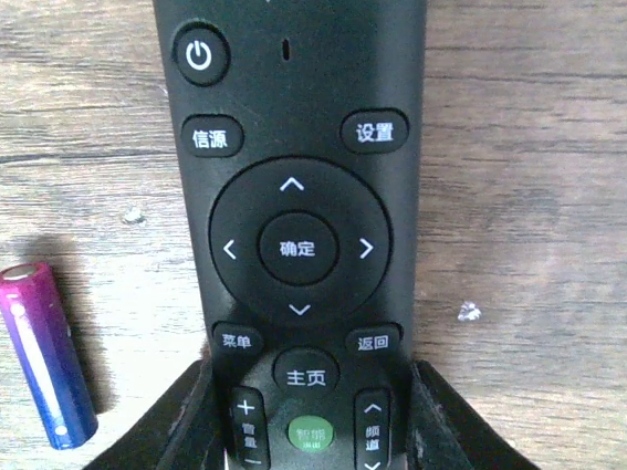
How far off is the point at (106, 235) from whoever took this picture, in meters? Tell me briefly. Maybe 0.089 metres.
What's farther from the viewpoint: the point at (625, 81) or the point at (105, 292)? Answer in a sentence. The point at (105, 292) is farther.
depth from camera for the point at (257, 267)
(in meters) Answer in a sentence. I'd say 0.072 metres.
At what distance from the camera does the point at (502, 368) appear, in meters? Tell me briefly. 0.093 metres.
